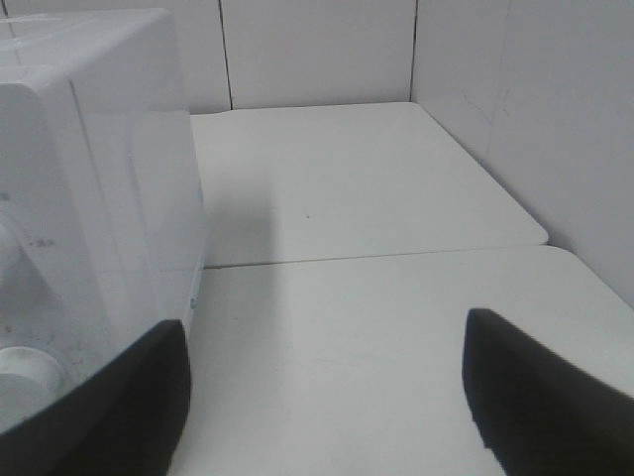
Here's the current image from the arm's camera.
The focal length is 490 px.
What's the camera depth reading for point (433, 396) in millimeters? 363 millimetres.
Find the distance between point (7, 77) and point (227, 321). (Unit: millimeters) Somewhere around 279 millimetres.
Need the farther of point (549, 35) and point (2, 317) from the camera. It's point (549, 35).
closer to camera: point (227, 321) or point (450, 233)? Point (227, 321) is closer.
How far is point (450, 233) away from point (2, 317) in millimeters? ~450 millimetres
